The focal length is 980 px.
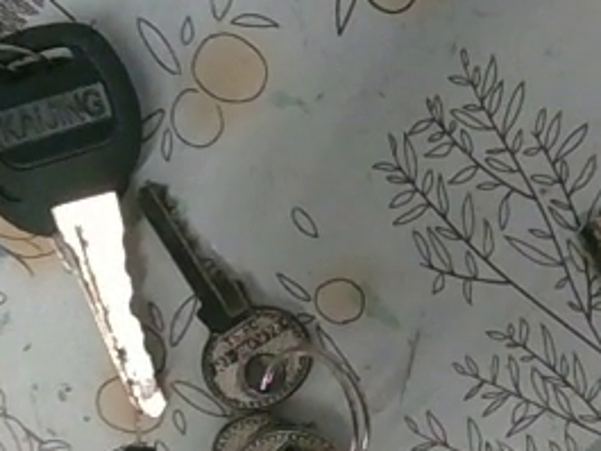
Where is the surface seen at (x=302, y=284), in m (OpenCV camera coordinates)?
(0.000, 0.010, 0.169)

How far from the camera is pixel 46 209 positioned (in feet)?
0.534

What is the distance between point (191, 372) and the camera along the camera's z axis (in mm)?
173

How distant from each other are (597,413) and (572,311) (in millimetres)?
18

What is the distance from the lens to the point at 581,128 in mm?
162

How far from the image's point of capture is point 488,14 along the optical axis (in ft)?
0.535

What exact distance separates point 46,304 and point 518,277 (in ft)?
0.271

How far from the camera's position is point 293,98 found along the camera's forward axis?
6.59 inches

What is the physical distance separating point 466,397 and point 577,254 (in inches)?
1.19

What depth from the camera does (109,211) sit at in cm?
16.4

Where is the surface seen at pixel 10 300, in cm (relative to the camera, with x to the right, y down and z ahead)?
(-5.2, 1.4, 17.5)

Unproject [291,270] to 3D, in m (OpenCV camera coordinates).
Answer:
(-0.002, 0.008, 0.169)

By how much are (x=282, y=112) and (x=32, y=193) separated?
0.142 feet

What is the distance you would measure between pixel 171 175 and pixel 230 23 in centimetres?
2.7

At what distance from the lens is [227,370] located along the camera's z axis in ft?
0.554

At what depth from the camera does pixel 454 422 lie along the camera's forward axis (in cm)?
16.7

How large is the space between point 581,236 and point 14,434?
0.348 feet

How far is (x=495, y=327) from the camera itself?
0.544 feet
